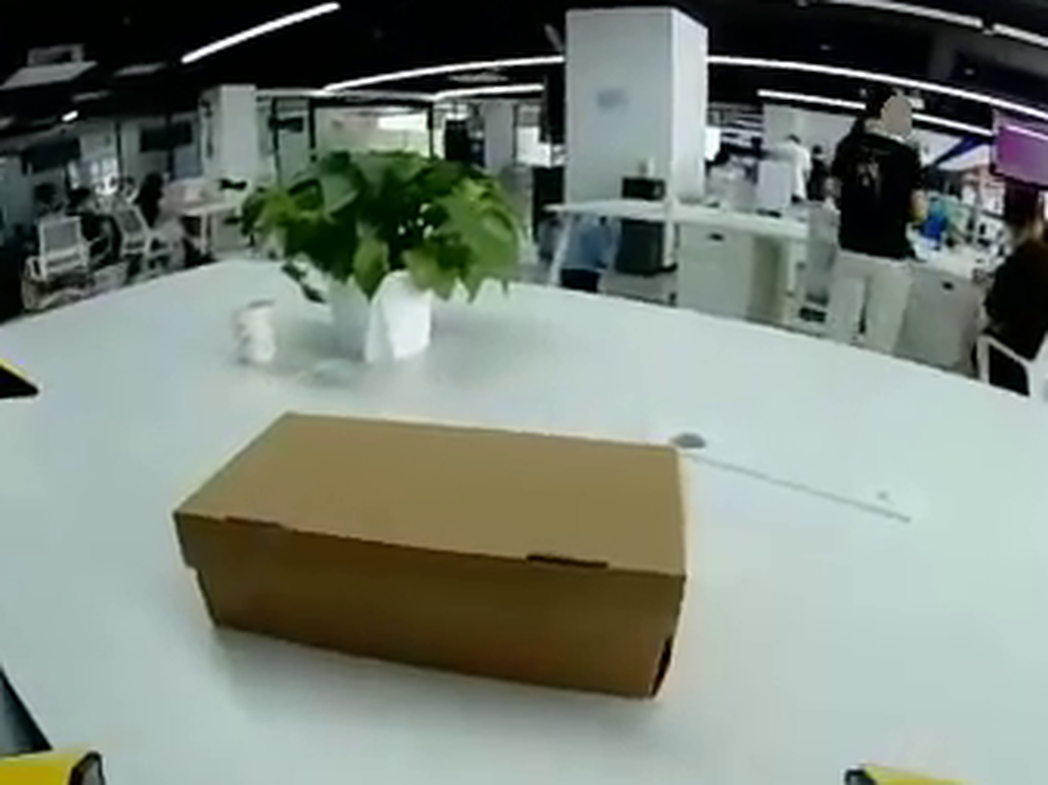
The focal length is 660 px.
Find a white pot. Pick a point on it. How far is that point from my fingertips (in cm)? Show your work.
Where the fingertips would meet: pixel (525, 731), depth: about 12.8 cm
White pot: pixel (387, 329), depth: about 88.7 cm
Ahead = object depth - fingertip depth = 88.7 - 12.8 = 75.9 cm
Right of the fingertips: about -12.5 cm
Down from the fingertips: about -24.2 cm
Total distance = sqrt(ahead^2 + right^2 + down^2) = sqrt(75.9^2 + (-12.5)^2 + (-24.2)^2) = 80.6 cm
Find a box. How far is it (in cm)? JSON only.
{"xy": [421, 545], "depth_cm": 33.7}
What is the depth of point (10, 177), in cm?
476.5
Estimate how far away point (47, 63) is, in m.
4.172
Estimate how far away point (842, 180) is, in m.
2.343
